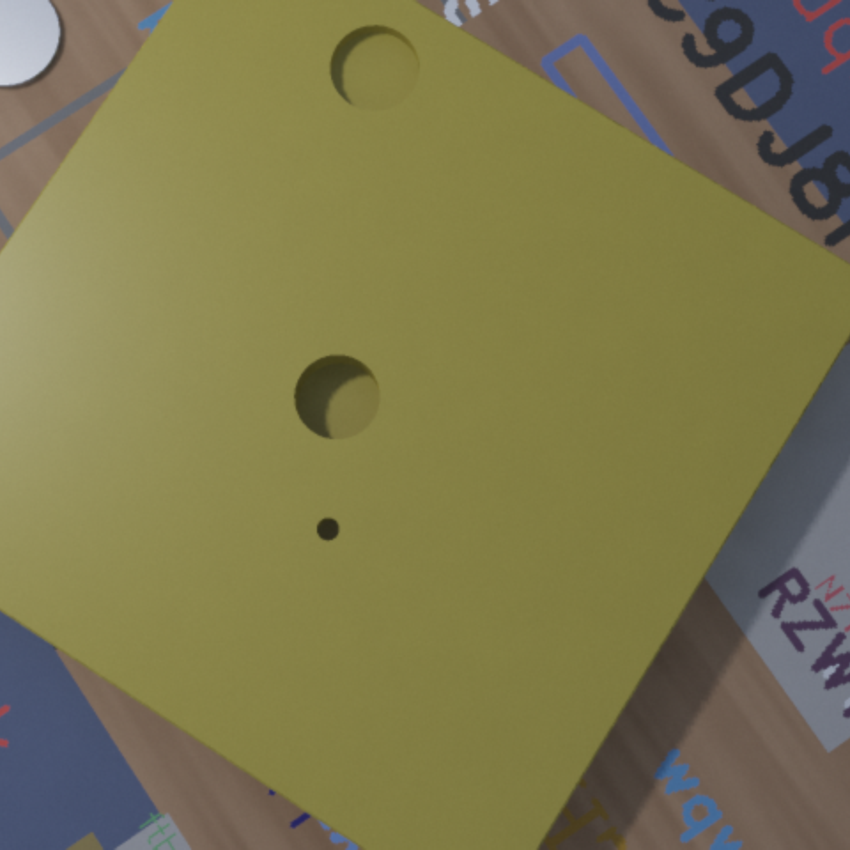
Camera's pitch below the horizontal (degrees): 82 degrees
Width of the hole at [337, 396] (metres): 0.018 metres
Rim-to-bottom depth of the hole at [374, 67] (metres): 0.004 metres
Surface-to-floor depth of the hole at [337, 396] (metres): 0.010 metres
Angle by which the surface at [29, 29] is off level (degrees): 0 degrees
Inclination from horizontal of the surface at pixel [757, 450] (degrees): 0 degrees
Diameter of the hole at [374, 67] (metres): 0.019 metres
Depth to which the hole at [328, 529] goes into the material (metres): 0.007 metres
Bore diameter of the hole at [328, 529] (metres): 0.005 metres
